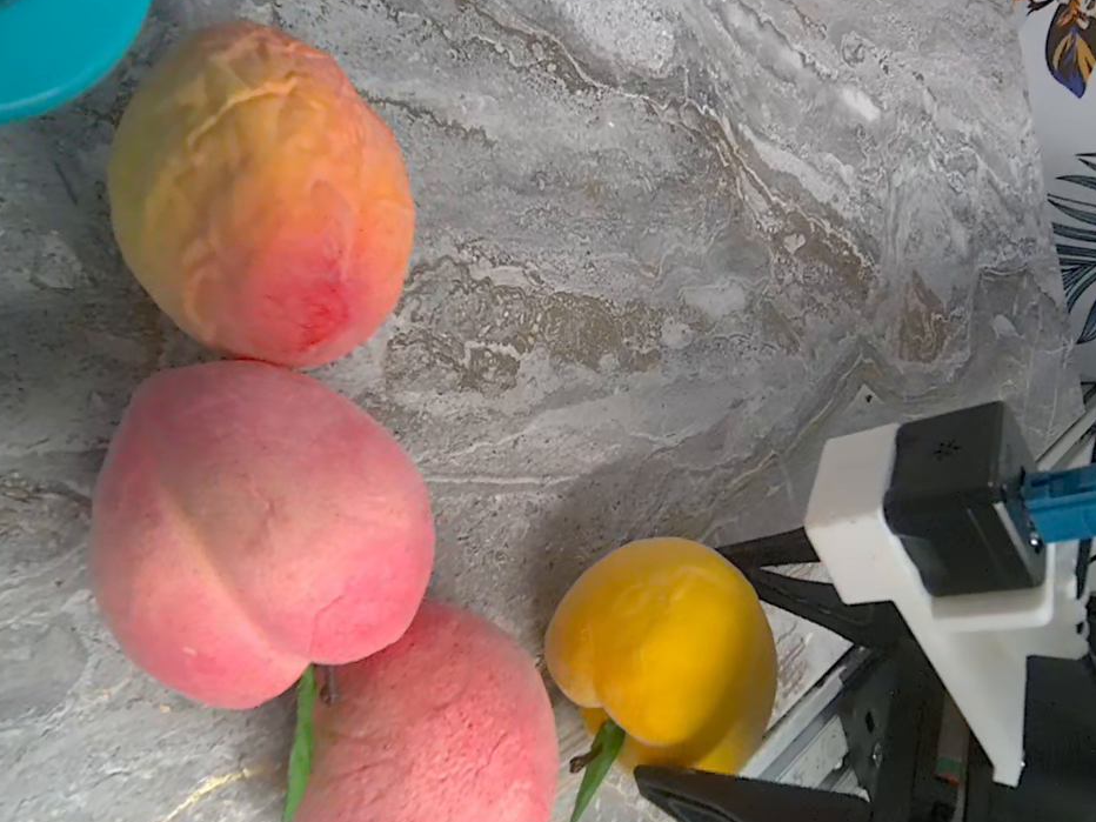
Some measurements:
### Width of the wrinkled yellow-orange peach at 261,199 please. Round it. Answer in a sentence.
The width of the wrinkled yellow-orange peach at 261,199 is 6 cm.

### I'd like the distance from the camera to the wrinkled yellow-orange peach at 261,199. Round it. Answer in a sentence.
The wrinkled yellow-orange peach at 261,199 has a depth from the camera of 17 cm.

